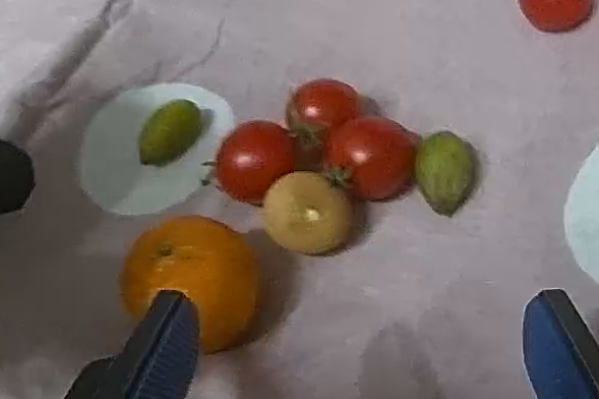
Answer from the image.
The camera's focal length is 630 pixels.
**Question:** Is the tomato located at column 369, row 155's width under 2.5 inches? Reply YES or NO.
**Answer:** YES

**Question:** Which is the more faraway one, the orange or the green oval fruit located at column 172, row 127?
**Answer:** the green oval fruit

